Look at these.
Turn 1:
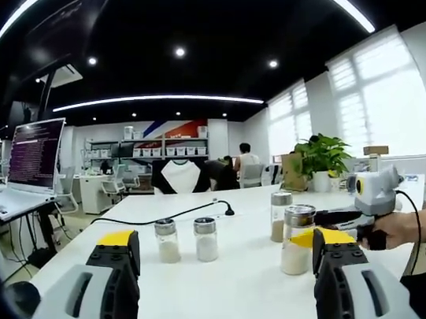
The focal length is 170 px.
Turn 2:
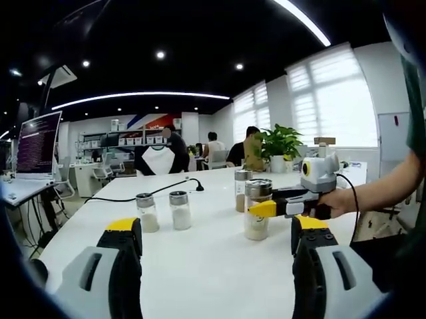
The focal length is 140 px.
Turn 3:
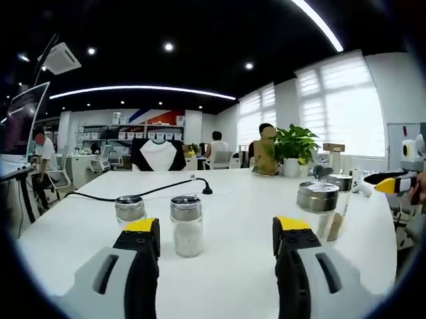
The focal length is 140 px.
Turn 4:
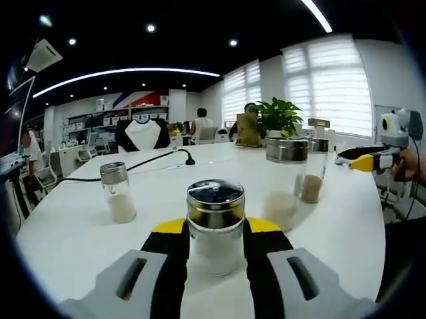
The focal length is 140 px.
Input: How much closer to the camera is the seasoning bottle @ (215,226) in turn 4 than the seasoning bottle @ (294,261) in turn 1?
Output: 0.12 meters
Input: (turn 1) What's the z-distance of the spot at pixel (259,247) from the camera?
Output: About 0.34 meters
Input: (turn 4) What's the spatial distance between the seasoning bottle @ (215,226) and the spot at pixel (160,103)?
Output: About 5.31 meters
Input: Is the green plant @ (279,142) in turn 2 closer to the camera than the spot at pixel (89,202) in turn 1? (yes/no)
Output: Yes
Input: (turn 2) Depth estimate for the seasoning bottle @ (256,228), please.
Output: About 0.23 meters
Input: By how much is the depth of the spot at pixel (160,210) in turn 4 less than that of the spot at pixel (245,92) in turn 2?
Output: 3.58 meters
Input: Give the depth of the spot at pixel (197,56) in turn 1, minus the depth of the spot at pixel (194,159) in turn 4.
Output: 2.01 meters
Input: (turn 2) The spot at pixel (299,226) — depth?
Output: About 0.08 meters
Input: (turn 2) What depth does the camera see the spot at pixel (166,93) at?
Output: About 3.24 meters
